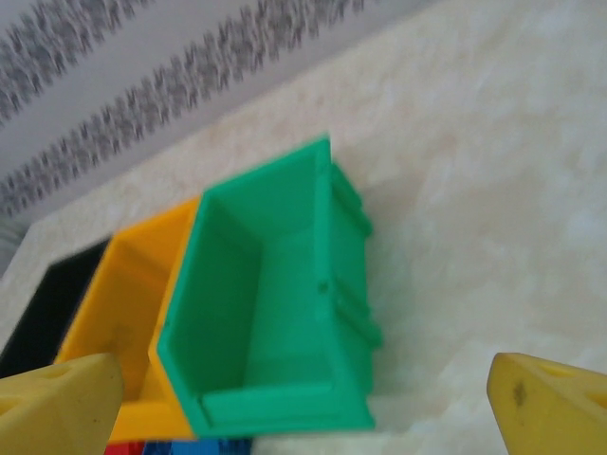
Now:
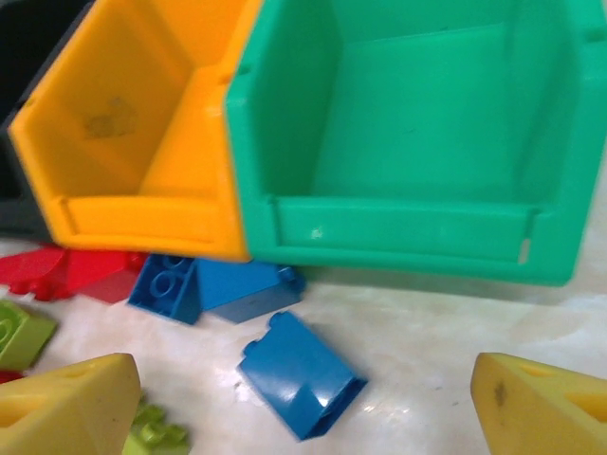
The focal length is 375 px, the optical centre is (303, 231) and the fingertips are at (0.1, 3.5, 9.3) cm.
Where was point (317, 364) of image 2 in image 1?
out of view
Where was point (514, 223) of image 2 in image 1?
[327, 394]
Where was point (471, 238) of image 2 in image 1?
[310, 407]
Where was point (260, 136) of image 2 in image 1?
[182, 361]
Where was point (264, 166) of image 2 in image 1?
[189, 379]
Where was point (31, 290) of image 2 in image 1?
out of view
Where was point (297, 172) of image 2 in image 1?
[226, 364]
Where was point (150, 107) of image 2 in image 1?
[142, 320]
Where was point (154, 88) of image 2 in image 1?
[143, 305]
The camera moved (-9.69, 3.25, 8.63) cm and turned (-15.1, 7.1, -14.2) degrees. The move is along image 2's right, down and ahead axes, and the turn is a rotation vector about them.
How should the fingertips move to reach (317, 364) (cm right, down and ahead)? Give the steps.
Same point in image 1: out of view, so can't triangulate
Depth ≈ 14.2 cm
Right of the camera = (x - centre x) × depth / focal length = (317 - 303) × 14.2 / 375 = 0.5 cm
Down from the camera = (y - centre y) × depth / focal length = (364 - 231) × 14.2 / 375 = 5.0 cm
Offset = (right, down, depth) - fingertips = (0.5, 5.0, 14.2) - (0.1, 3.5, 9.3) = (0.4, 1.5, 4.9) cm
Between the fingers? no
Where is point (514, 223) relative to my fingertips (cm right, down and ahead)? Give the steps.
Same point in image 1: (327, 394)
Lens distortion: small
Corrected for the turn = (327, 394) rotated by (15.1, -7.1, 14.2) degrees = (254, 283)
Disparity in x = 254 - 514 = -260 px
Pixels from centre = 254 - 303 = -49 px
Depth = (focal length × move right - pixels from centre × move ahead) / disparity = (375 × (-9.69) - (-49) × 8.63) / (-260) = (-3633.75 - (-422.87)) / (-260) = -3210.88 / (-260) = 12.3 cm
Right of the camera = (x - centre x) × depth / focal length = (514 - 303) × 12.3 / 375 = 6.9 cm
Down from the camera = (y - centre y) × depth / focal length = (223 - 231) × 12.3 / 375 = -0.3 cm
Offset = (right, down, depth) - fingertips = (6.9, -0.3, 12.3) - (0.1, 3.5, 9.3) = (6.8, -3.8, 3.0) cm
Between the fingers? no
